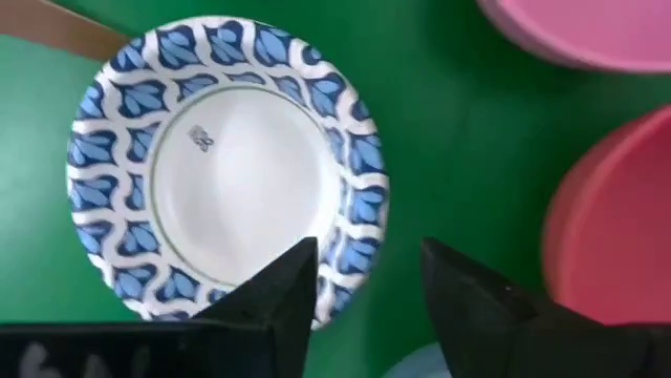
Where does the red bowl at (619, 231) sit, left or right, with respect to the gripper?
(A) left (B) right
B

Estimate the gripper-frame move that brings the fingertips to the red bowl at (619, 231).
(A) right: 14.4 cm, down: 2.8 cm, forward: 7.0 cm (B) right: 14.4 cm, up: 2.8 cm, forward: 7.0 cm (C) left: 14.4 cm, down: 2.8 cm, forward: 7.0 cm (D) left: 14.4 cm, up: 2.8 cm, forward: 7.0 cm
A

